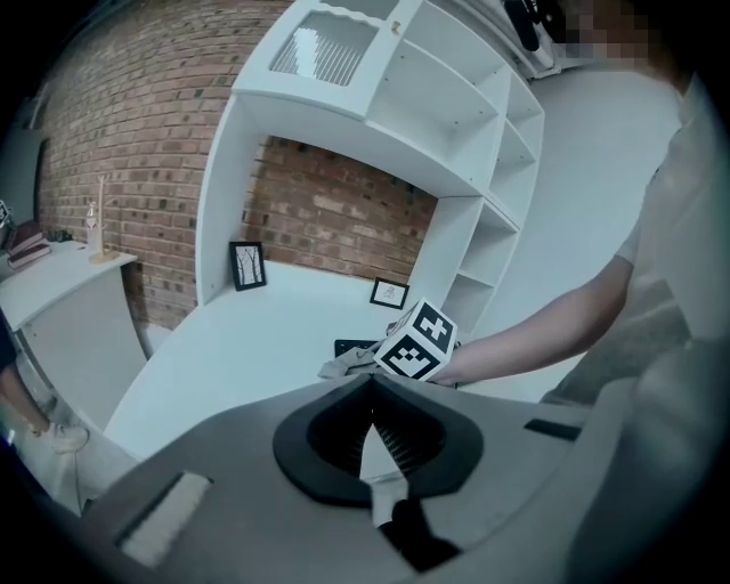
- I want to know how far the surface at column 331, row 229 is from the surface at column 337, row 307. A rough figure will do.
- 0.31 m.
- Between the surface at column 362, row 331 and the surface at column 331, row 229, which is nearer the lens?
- The surface at column 362, row 331.
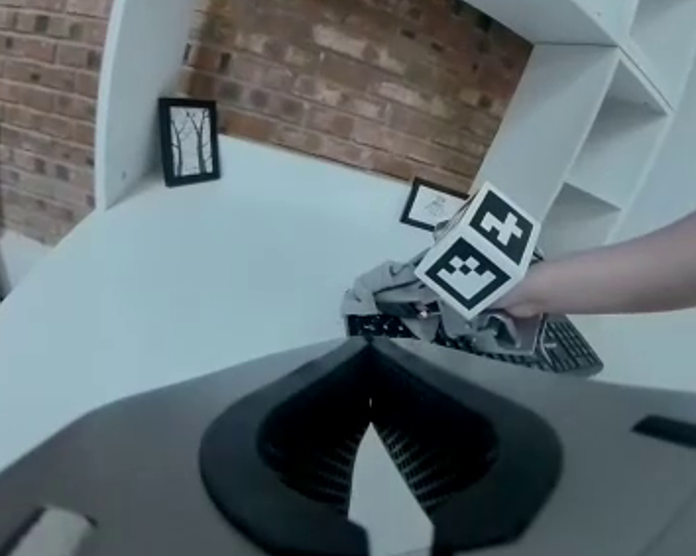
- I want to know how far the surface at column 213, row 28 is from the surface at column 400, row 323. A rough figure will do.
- 0.65 m.
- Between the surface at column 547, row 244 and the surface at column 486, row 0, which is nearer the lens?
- The surface at column 486, row 0.
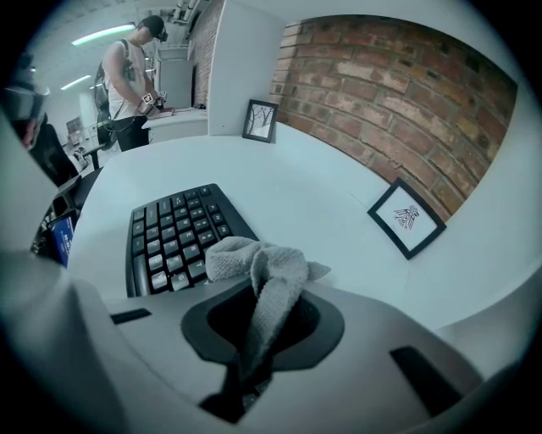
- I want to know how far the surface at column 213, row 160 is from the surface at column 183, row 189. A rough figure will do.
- 0.12 m.
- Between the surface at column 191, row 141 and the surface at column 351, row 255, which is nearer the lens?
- The surface at column 351, row 255.
